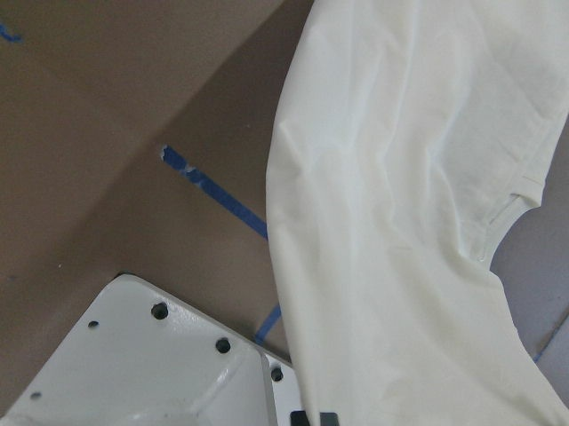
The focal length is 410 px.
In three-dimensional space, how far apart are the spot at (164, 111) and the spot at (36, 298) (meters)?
~0.148 m
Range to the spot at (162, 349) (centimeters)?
~30.0 cm
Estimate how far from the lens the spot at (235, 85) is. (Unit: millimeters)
~285 mm
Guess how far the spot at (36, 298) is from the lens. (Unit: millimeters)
~267 mm
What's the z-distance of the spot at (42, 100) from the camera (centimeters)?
~24.4 cm
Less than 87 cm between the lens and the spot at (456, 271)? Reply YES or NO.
YES
